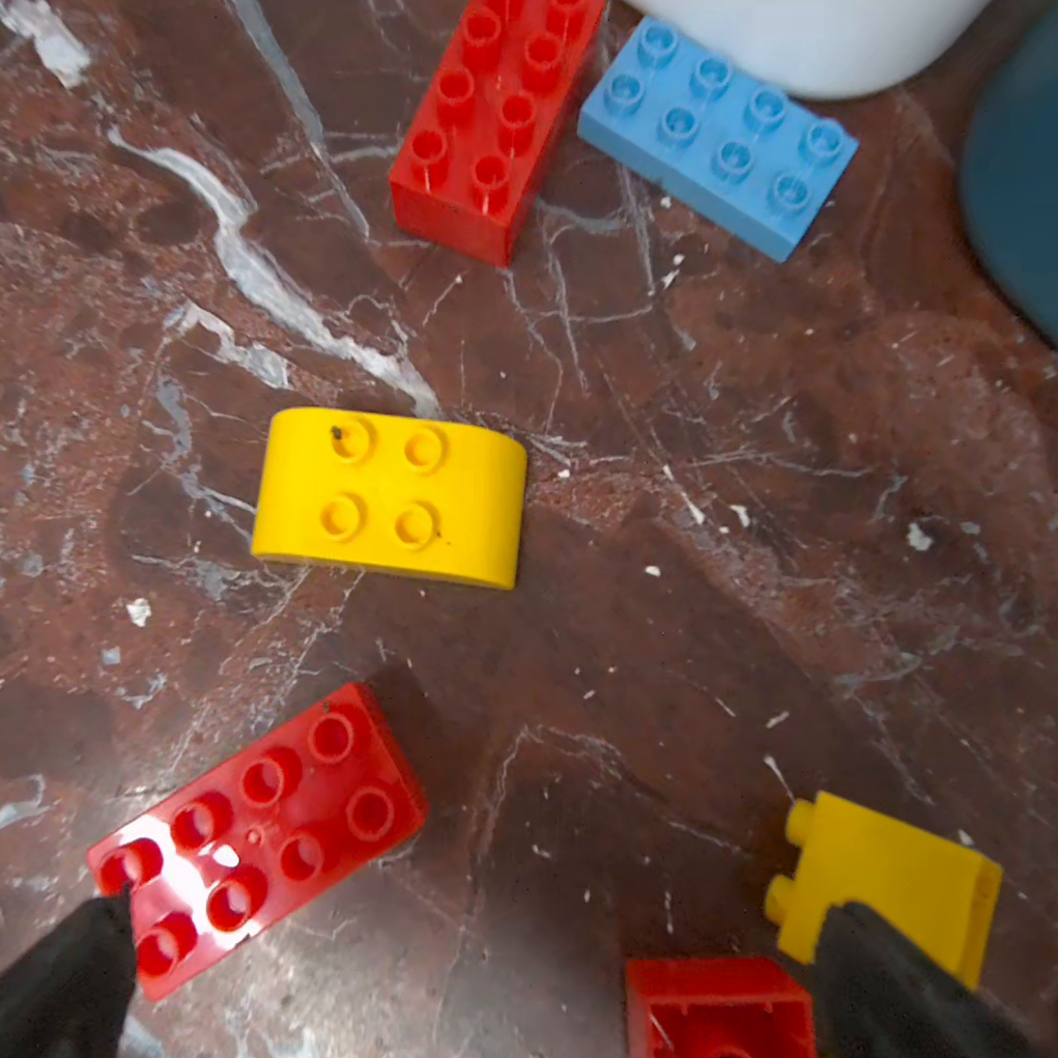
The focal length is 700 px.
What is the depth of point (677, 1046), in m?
0.135
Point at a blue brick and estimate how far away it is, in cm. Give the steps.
Position in the image: (688, 120)
Edges: (609, 69), (823, 202)
Apparent size = sqrt((823 - 609)^2 + (202 - 69)^2) = 252 px
True size ≈ 6.2 cm
Depth = focal length * true size / apparent size = 700 * 6.2 / 252 = 17.2 cm
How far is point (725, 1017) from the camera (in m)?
0.137
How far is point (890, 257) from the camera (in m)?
0.182
